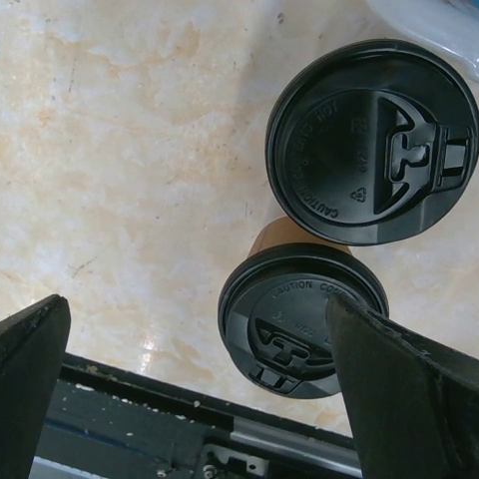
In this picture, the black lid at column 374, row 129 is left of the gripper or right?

right

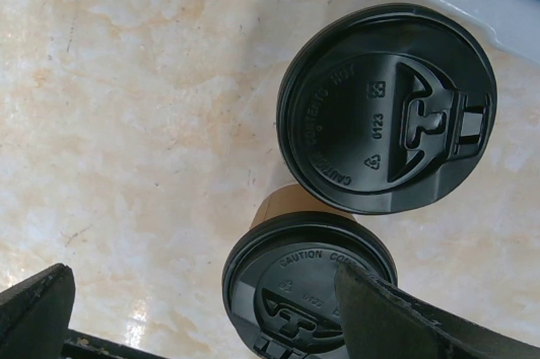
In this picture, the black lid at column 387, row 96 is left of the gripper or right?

right

